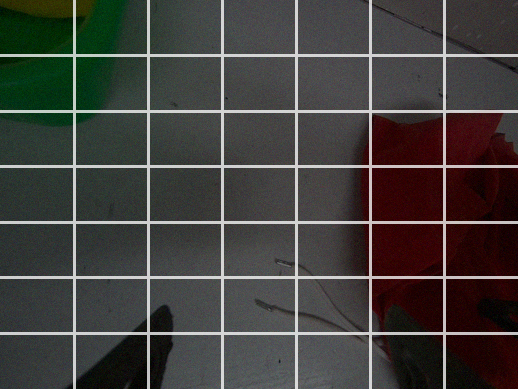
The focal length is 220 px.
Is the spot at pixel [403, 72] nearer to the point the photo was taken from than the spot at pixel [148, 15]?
No.
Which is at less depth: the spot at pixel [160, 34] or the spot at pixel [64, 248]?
spot at pixel [64, 248]
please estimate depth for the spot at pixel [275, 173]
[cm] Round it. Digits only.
24
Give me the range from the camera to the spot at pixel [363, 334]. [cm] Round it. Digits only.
23
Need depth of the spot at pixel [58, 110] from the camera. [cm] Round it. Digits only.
17
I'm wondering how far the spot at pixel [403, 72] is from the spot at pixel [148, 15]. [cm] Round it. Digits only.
39
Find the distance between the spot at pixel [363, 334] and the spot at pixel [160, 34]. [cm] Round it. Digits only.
37
